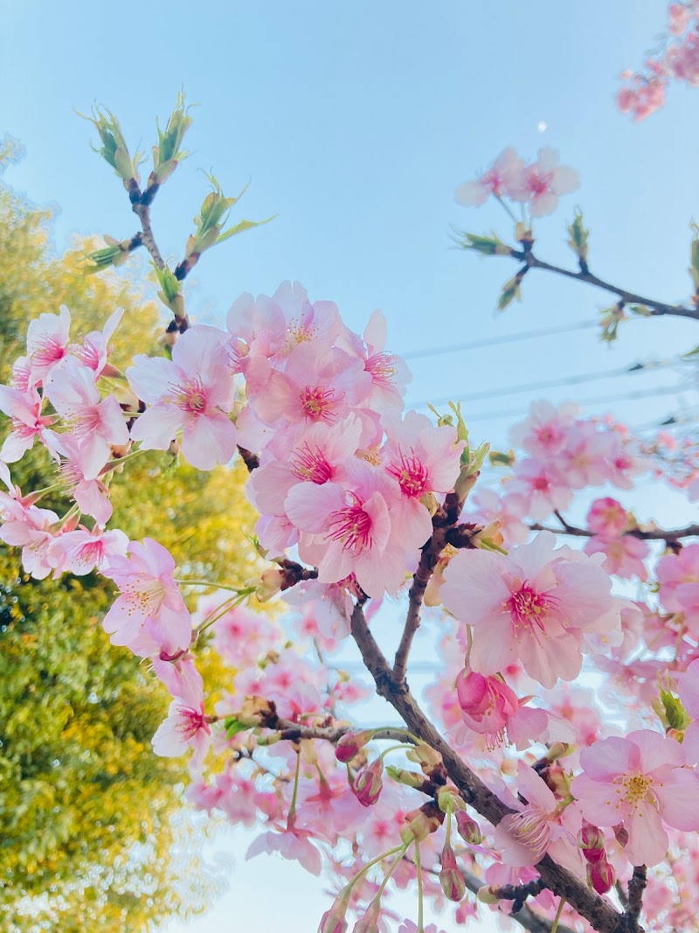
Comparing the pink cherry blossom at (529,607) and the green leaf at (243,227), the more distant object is the green leaf.
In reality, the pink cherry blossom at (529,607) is 1.2 inches wide.
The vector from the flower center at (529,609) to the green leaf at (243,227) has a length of 4.5 inches.
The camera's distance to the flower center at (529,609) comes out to 5.1 inches.
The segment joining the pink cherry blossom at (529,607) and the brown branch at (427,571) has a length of 0.8 inches.
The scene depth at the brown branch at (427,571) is 5.4 inches.
